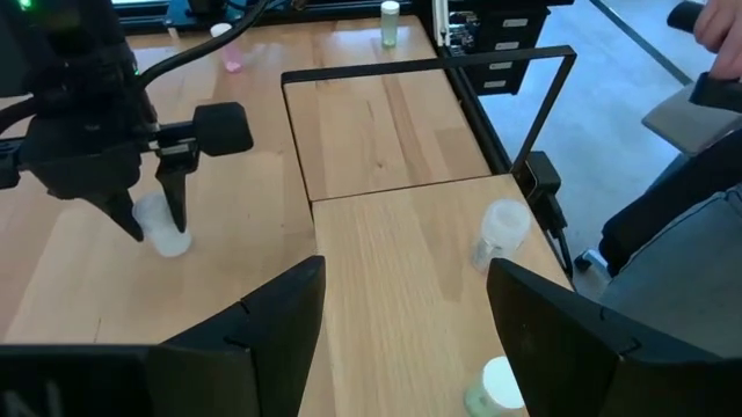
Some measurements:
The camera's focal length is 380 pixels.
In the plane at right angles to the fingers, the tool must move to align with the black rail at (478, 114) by 4.9 inches right and 0.3 inches up.
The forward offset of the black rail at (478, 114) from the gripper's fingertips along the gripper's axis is 16.3 inches.
